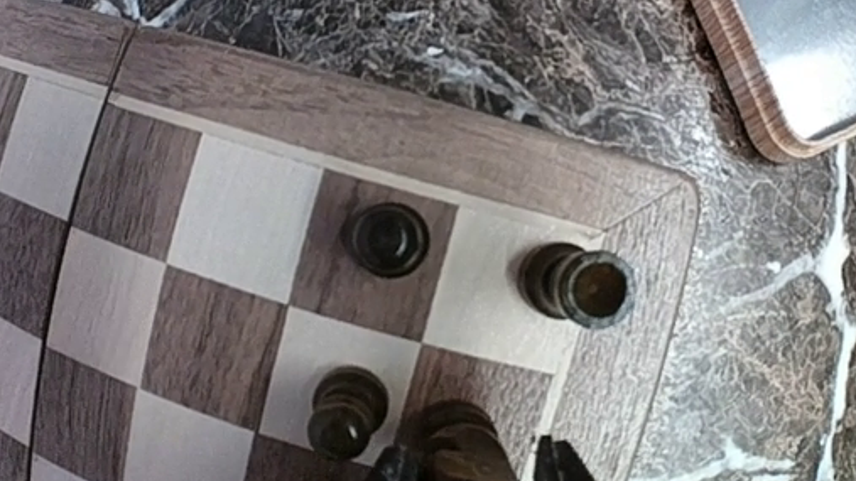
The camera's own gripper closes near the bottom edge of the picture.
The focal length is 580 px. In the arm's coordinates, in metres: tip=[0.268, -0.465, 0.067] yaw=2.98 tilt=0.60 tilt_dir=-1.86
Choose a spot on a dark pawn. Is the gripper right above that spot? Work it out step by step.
Dark pawn: at (350, 404)
Spot straight below the gripper: (478, 467)
Offset right in the picture ≈ -0.022 m
Offset up in the picture ≈ 0.012 m
Picture right, in the arm's axes = (cos(yaw), sin(yaw)) = (cos(2.98), sin(2.98)) = (-0.987, 0.161)
Picture up, in the arm's axes = (-sin(yaw), cos(yaw)) = (-0.161, -0.987)
Move = offset right × picture right + offset up × picture up = -0.022 × (-0.987, 0.161) + 0.012 × (-0.161, -0.987) = (0.020, -0.015) m
New position = tip + move = (0.268, -0.465) + (0.020, -0.015) = (0.288, -0.480) m
Distance to move = √(0.020² + (-0.015)²) = 0.025 m
Lined up (within 0.02 m)? 0.025 ≥ 0.02, so no
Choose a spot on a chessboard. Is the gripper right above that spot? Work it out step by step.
Chessboard: at (154, 292)
Spot straight below the gripper: (478, 467)
Offset right in the picture ≈ -0.070 m
Offset up in the picture ≈ 0.029 m
Picture right, in the arm's axes = (cos(yaw), sin(yaw)) = (cos(2.98), sin(2.98)) = (-0.987, 0.161)
Picture up, in the arm's axes = (-sin(yaw), cos(yaw)) = (-0.161, -0.987)
Move = offset right × picture right + offset up × picture up = -0.070 × (-0.987, 0.161) + 0.029 × (-0.161, -0.987) = (0.064, -0.040) m
New position = tip + move = (0.268, -0.465) + (0.064, -0.040) = (0.332, -0.505) m
Distance to move = √(0.064² + (-0.040)²) = 0.075 m
Lined up (within 0.02 m)? 0.075 ≥ 0.02, so no
